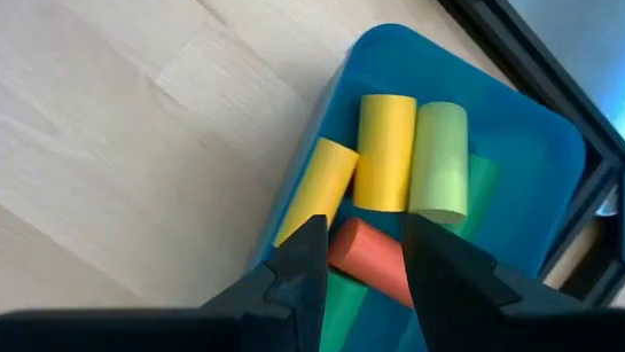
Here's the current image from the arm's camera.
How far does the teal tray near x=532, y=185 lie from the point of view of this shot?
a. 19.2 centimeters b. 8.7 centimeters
a

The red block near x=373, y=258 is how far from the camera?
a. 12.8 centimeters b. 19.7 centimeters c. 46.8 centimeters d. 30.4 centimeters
b

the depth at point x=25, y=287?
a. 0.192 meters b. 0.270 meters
a

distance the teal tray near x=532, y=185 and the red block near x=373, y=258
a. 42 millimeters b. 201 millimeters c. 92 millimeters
c

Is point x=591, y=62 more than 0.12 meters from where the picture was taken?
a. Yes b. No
a

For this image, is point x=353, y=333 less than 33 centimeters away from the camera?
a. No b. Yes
b

